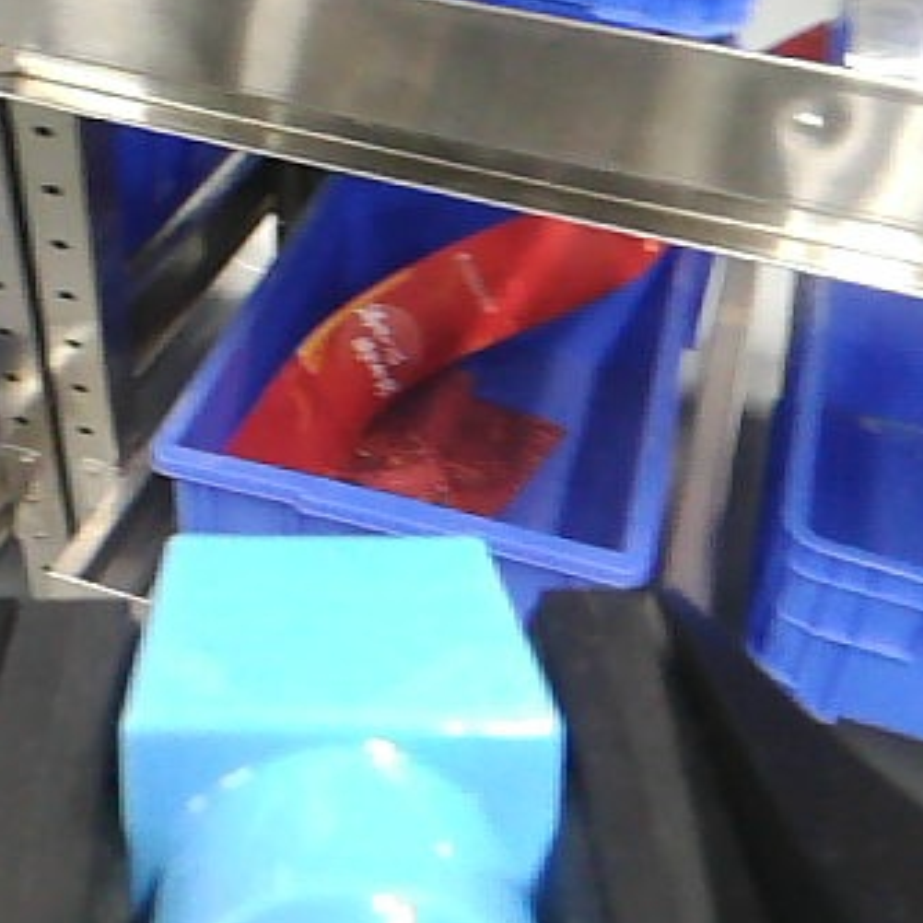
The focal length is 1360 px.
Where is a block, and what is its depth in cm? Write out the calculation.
Position in the image: (335, 675)
Edges: (120, 783), (565, 783)
Size in the image = 565 − 120 = 445 px
Physical size ≈ 3.0 cm
Distance from the camera = focal length × physical size / size in the image = 1360 × 3.0 / 445 = 9.2 cm
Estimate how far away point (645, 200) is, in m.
0.706
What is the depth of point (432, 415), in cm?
119.5
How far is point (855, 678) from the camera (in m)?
0.979
